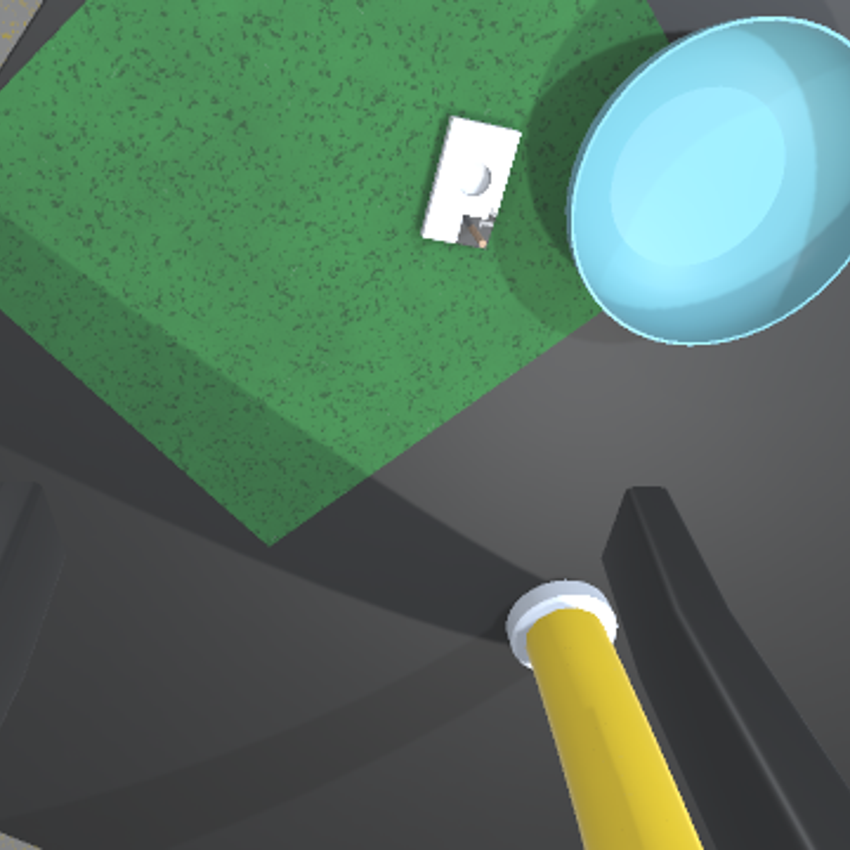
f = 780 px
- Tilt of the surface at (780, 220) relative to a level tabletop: 25°
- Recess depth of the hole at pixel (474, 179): 8 mm
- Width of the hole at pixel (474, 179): 21 mm
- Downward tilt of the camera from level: 59°
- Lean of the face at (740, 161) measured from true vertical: 90°
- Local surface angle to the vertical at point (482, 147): 89°
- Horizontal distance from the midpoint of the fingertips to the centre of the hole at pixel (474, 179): 101 mm
